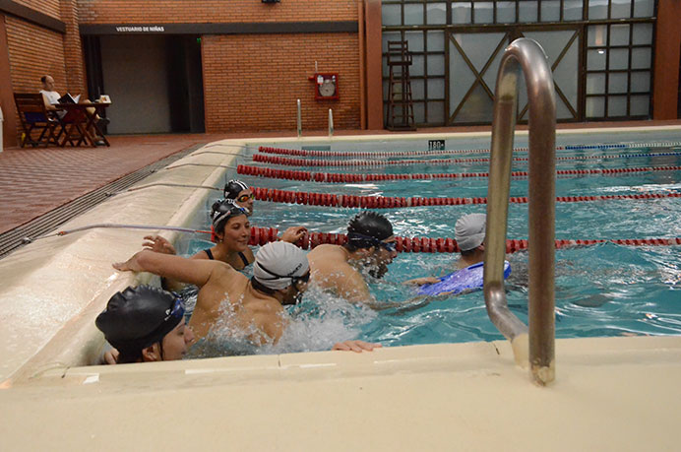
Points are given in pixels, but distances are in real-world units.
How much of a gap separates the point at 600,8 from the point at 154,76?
12.8 meters

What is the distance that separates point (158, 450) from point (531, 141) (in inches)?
37.0

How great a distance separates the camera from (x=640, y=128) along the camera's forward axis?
12.1 meters

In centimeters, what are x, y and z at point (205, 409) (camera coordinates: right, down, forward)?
(-29, 39, 133)

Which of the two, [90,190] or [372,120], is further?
[372,120]

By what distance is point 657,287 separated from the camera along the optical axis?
3662 mm

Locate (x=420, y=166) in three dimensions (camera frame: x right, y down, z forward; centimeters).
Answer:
(128, -94, 990)

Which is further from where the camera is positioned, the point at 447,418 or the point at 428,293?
the point at 428,293

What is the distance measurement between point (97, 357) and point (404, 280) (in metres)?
2.47

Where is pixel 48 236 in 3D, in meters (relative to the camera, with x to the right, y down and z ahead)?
(-1.62, 0.06, 3.44)

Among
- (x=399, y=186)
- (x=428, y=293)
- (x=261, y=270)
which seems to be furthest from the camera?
(x=399, y=186)

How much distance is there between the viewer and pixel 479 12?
1584 centimetres

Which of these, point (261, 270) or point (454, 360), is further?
point (261, 270)

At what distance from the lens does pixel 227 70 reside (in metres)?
16.4

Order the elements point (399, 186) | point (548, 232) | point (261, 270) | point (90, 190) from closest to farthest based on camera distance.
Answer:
point (548, 232)
point (261, 270)
point (90, 190)
point (399, 186)

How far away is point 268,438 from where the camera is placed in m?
1.21

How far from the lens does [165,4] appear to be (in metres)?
15.9

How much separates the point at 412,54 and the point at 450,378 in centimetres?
1542

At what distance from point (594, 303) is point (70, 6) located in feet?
51.6

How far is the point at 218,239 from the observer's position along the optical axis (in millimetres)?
3645

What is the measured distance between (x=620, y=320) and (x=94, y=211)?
3331 mm

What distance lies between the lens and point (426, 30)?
1581cm

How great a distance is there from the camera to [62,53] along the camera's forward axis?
1571 centimetres
